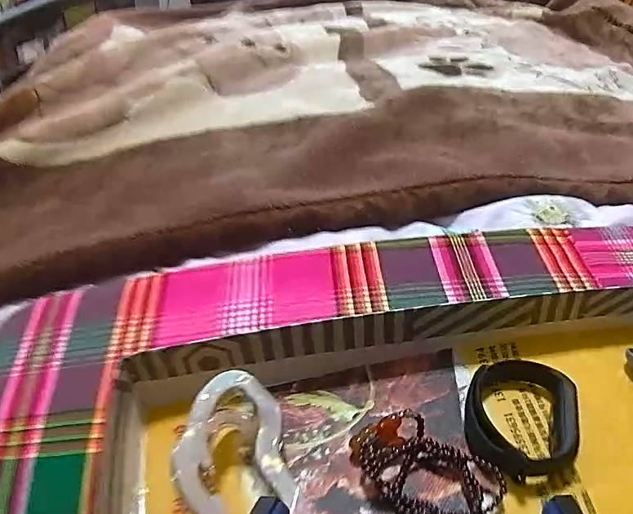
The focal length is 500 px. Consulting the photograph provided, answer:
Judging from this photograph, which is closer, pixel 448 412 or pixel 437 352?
pixel 448 412

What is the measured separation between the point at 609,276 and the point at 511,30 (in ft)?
3.59

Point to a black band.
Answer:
[479, 424]

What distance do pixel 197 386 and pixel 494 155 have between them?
0.45 metres

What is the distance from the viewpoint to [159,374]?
0.798ft

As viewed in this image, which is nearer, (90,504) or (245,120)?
(90,504)

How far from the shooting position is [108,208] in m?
0.49

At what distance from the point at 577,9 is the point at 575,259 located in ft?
4.49

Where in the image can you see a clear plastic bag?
[263,432]

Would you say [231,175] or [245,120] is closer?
[231,175]

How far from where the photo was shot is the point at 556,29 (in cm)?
126.0

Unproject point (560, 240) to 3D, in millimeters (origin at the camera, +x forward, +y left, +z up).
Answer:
(341, -178, 18)

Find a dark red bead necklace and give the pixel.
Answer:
[426, 481]

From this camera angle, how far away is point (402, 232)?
0.45m

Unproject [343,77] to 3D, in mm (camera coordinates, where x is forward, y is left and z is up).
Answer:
(776, -32, 291)

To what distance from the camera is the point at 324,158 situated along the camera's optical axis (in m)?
0.55

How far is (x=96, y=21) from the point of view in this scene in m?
1.36

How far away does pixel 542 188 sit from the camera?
19.22 inches

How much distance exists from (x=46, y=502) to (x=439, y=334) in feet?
0.74

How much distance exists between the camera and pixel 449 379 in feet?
0.80

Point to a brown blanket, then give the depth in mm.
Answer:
[303,155], 554 mm
